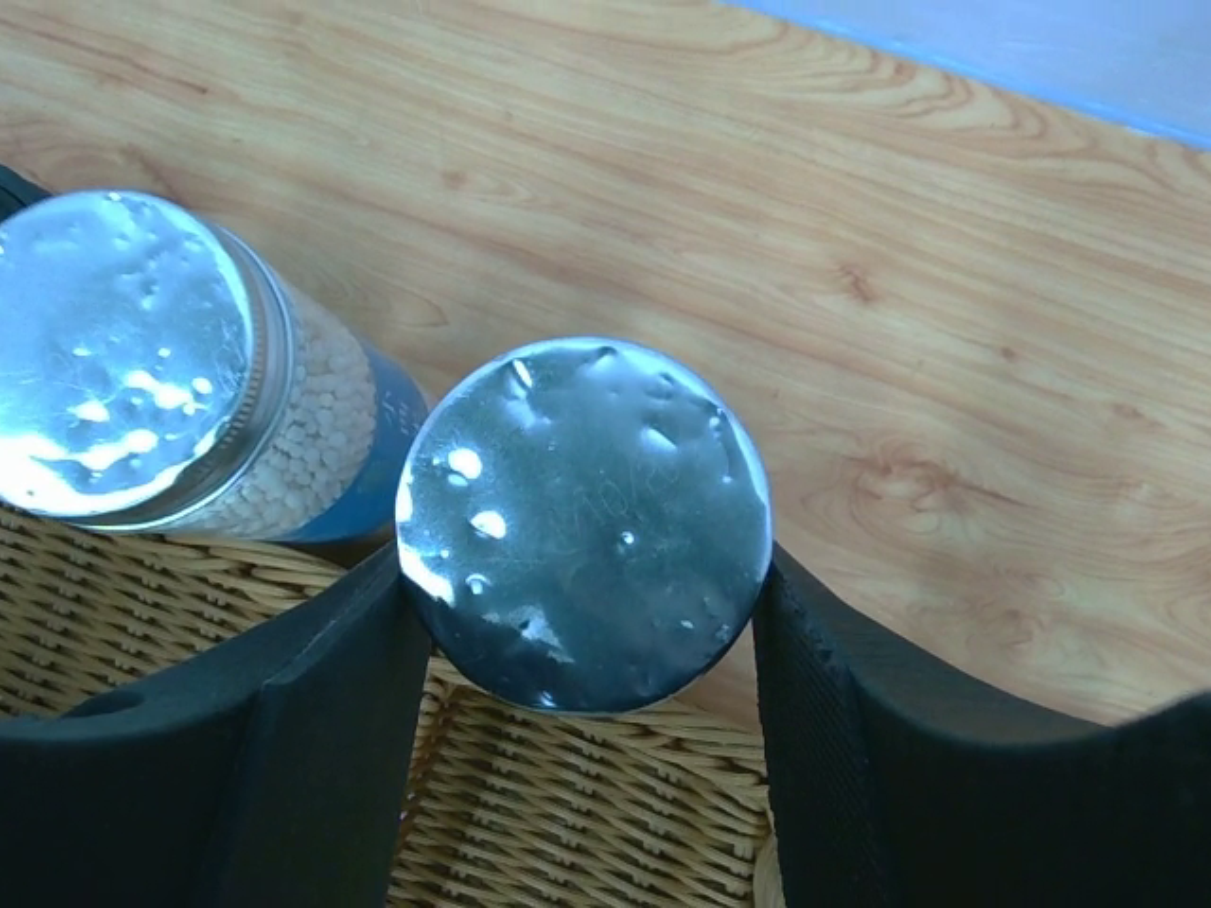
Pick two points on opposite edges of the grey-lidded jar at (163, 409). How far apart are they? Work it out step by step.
True size ≈ 5.4 cm
Endpoints: (122, 531), (224, 230)
Size in the image = sqrt((224 - 122)^2 + (531 - 230)^2) = 318 px
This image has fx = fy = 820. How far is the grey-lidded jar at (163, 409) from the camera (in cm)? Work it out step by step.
Depth = focal length * true size / size in the image = 820 * 5.4 / 318 = 13.9 cm
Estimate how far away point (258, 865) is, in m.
0.074
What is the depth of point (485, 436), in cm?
12.0
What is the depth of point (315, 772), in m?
0.086
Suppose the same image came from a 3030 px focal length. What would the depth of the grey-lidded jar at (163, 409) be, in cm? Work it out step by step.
Depth = focal length * true size / size in the image = 3030 * 5.4 / 318 = 51.5 cm
